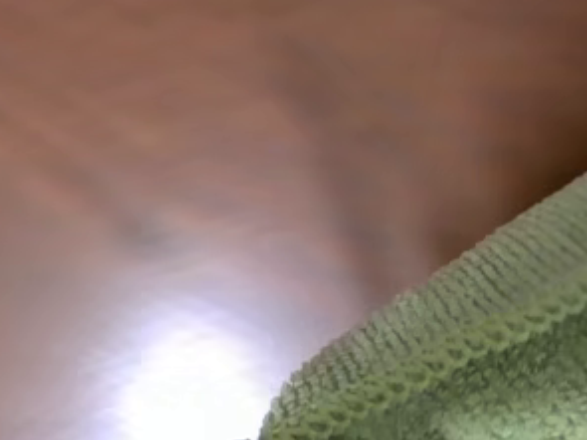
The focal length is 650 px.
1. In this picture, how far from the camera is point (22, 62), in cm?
19.9 centimetres
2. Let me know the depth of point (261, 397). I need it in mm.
187 millimetres
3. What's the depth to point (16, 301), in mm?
206 millimetres
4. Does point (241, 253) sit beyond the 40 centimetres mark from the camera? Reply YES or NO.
NO
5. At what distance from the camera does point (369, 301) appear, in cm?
17.8 centimetres
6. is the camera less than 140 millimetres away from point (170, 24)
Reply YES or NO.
NO
